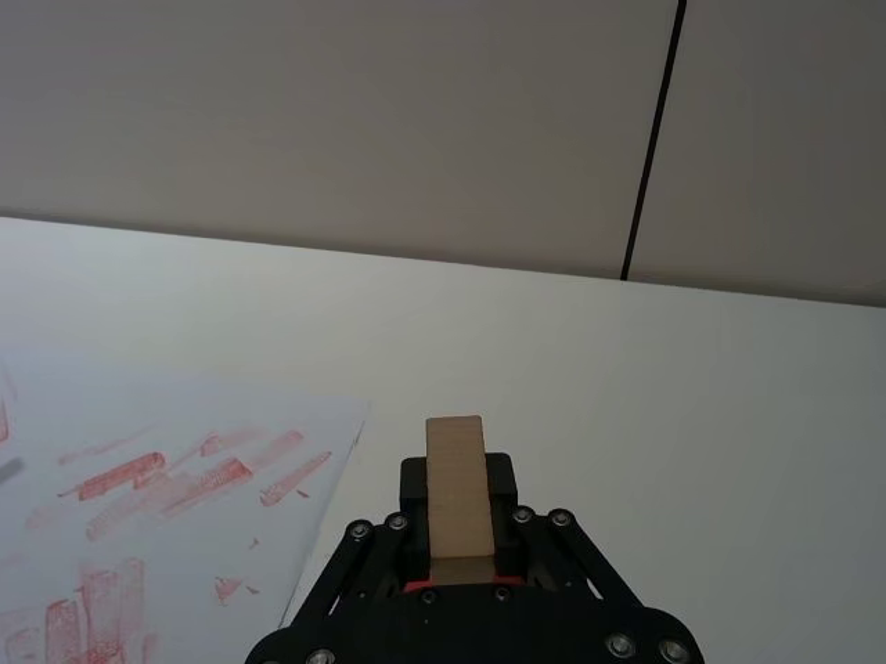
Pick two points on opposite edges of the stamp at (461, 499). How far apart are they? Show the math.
Actual span ≈ 1.7 cm
Opposite edges: (427, 501), (490, 498)
Span in pixels = sqrt((490 - 427)^2 + (501 - 498)^2) = 63 px
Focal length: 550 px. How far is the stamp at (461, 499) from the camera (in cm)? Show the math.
Depth = focal length * actual span / span in pixels = 550 * 1.7 / 63 = 14.8 cm
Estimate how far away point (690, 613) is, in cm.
22.7
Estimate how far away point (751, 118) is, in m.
0.29
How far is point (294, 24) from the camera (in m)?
0.32
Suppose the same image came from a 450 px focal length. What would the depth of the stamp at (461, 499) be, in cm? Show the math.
Depth = focal length * actual span / span in pixels = 450 * 1.7 / 63 = 12.1 cm
